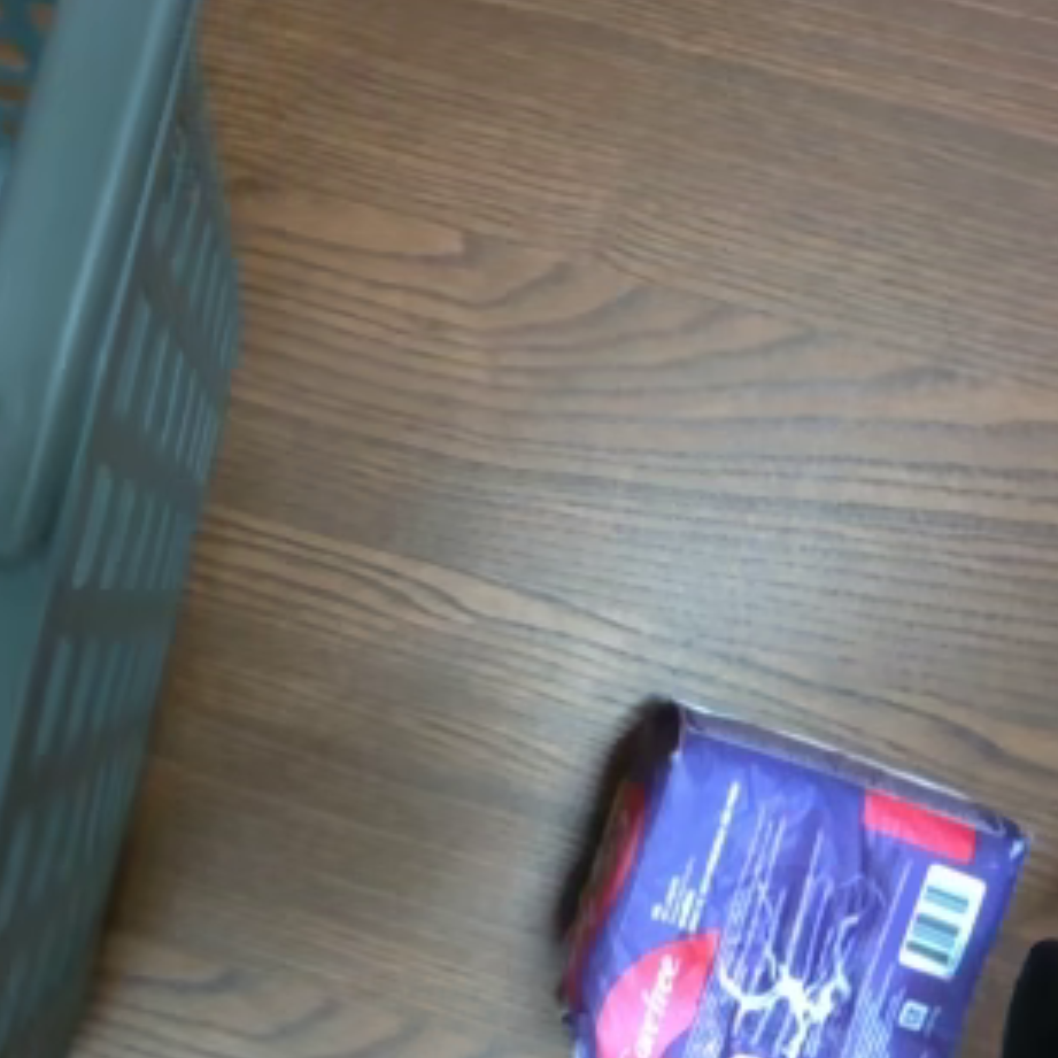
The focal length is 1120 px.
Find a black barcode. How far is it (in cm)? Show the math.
Location: (952, 894)
Endpoints: (927, 969), (958, 874)
Span in the image = √((958 - 927)² + (969 - 874)²) = 100 px
Actual span ≈ 3.1 cm
Distance = focal length × actual span / span in the image = 1120 × 3.1 / 100 = 34.7 cm
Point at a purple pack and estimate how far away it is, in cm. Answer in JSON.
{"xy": [804, 880], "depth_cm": 34.9}
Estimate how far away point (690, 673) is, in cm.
40.9
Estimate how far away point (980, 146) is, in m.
0.411
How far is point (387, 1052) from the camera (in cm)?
41.0
